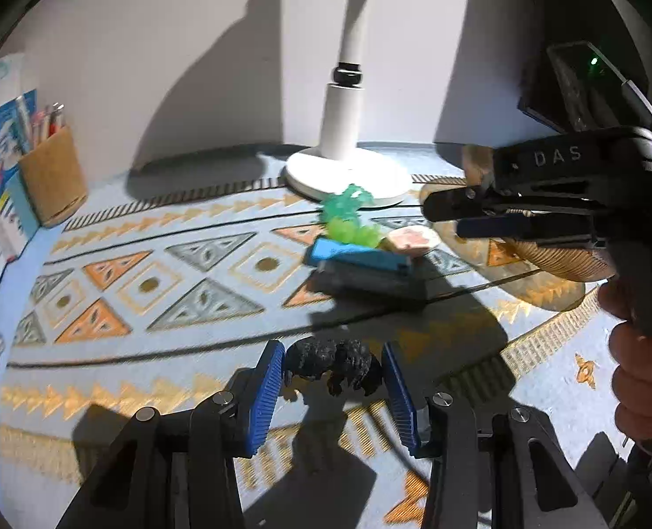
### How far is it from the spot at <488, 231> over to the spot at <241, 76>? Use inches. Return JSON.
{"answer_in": 13.4}

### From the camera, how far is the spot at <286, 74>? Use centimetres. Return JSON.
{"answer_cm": 29.7}

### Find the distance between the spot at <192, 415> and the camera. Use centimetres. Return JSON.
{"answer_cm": 6.2}

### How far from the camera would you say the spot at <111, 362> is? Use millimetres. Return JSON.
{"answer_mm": 128}

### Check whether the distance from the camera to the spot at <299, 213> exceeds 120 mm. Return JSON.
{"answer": true}

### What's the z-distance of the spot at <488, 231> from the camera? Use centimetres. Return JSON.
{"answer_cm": 15.9}

